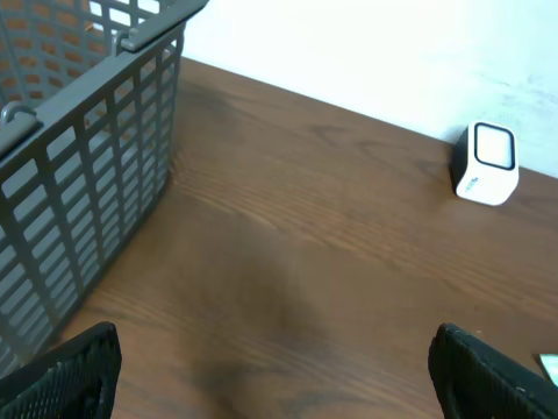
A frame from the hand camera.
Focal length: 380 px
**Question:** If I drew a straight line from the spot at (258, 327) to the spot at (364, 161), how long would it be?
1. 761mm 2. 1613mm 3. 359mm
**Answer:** 3. 359mm

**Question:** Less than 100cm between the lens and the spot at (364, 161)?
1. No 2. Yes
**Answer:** 2. Yes

